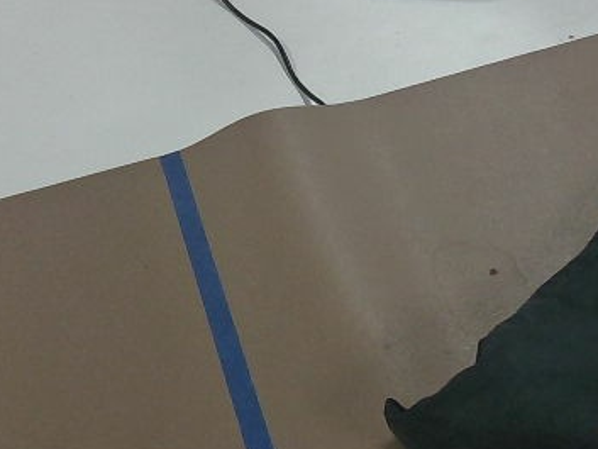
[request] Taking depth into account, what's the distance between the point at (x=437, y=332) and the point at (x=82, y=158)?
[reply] roughly 292 millimeters
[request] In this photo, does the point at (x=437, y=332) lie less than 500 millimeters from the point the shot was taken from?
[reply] Yes
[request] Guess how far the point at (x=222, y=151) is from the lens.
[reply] Estimated at 390 millimeters.
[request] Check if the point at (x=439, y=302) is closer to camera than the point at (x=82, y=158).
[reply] Yes
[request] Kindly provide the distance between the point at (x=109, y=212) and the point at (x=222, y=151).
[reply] Around 60 millimeters.
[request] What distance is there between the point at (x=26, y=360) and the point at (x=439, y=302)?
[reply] approx 175 millimeters
